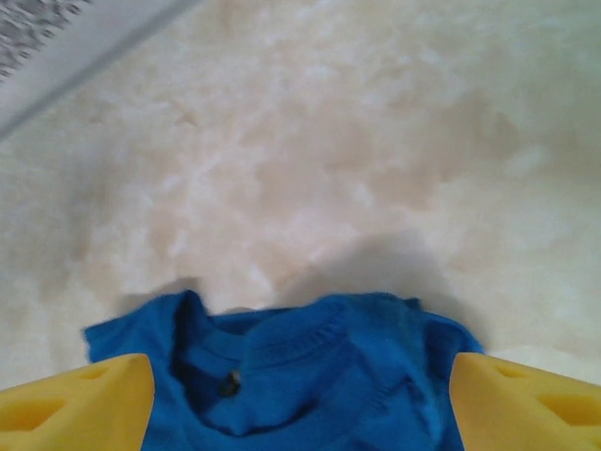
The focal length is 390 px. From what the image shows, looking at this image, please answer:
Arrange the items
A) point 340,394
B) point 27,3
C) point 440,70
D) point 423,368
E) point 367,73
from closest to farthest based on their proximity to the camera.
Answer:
point 423,368 < point 340,394 < point 440,70 < point 367,73 < point 27,3

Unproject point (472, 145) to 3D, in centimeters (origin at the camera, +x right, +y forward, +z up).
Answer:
(8.4, 18.7, 3.9)

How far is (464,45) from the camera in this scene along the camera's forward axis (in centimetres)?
19.9

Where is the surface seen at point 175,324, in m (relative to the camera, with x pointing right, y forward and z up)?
(-0.083, 0.254, -0.065)

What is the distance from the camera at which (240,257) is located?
0.26m

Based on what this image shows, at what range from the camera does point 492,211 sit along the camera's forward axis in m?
0.18

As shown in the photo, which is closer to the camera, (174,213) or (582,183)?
(582,183)

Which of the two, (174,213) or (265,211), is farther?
(174,213)

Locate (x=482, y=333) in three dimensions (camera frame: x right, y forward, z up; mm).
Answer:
(81, 170, -48)

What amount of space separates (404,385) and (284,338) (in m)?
0.06

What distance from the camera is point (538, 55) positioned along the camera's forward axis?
0.583 ft

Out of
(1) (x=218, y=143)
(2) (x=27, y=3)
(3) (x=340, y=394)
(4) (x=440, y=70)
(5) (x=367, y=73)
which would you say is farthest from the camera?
(2) (x=27, y=3)

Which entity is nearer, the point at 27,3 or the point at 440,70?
the point at 440,70

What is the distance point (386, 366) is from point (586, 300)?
0.273 feet

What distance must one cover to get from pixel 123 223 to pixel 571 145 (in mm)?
336

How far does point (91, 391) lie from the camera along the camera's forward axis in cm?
7.0

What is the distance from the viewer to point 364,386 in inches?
6.61

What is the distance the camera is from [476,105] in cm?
19.0

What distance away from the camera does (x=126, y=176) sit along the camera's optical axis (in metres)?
0.36

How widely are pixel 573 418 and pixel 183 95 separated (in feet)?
1.11

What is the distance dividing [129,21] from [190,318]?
13.29 inches

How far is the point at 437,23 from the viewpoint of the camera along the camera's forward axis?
0.21 meters

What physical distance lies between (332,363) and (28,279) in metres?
0.42
